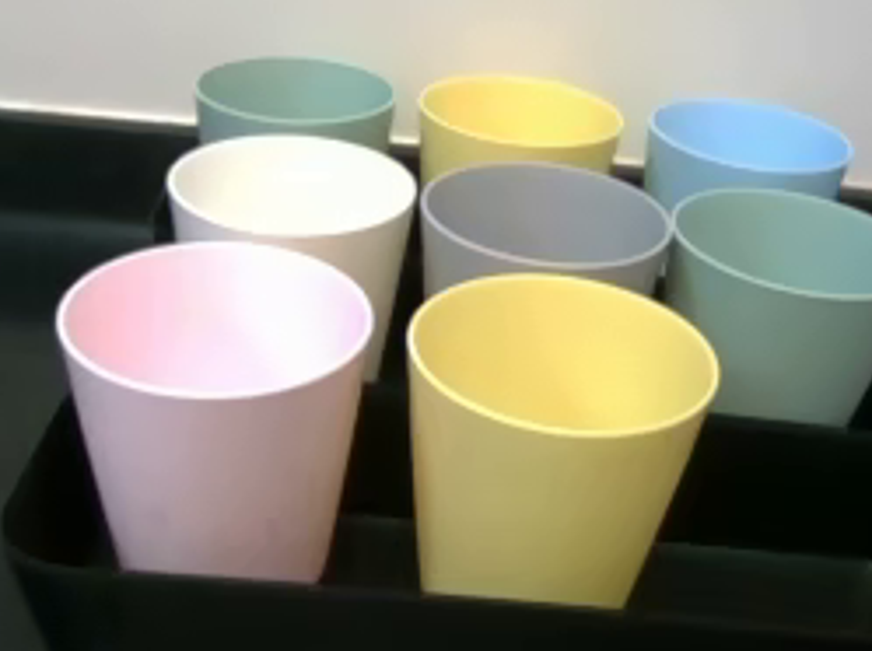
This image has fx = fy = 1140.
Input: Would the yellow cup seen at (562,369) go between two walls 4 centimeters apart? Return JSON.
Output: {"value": false}
